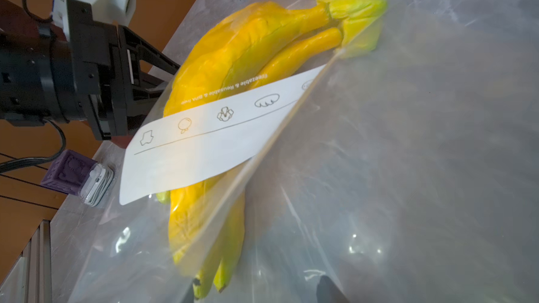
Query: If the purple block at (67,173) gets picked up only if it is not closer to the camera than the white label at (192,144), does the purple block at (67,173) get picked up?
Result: yes
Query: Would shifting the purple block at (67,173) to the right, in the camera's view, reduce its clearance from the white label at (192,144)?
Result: yes
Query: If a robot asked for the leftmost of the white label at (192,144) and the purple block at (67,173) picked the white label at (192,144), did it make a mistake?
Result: yes
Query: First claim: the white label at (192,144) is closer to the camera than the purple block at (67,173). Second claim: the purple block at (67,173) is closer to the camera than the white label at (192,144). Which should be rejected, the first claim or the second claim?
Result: the second claim
